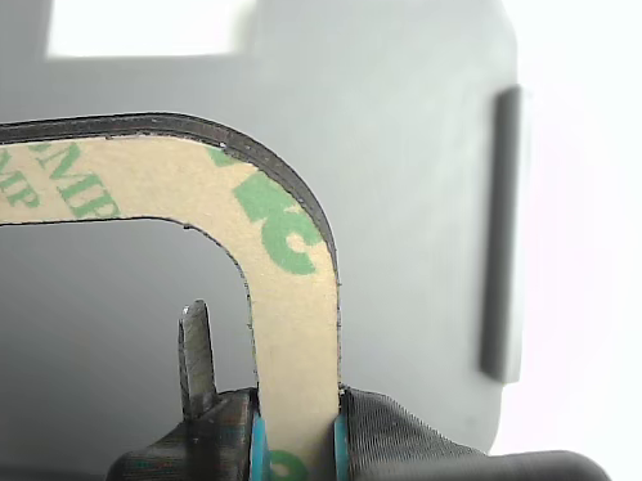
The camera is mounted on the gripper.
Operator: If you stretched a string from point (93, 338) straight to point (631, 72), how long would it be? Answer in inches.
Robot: 9.0
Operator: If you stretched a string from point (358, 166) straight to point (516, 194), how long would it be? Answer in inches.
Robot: 2.0
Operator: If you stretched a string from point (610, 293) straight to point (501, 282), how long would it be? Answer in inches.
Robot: 3.3
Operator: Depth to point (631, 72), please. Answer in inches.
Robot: 13.0
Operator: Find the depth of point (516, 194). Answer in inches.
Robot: 10.5
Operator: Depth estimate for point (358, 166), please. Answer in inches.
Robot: 10.9
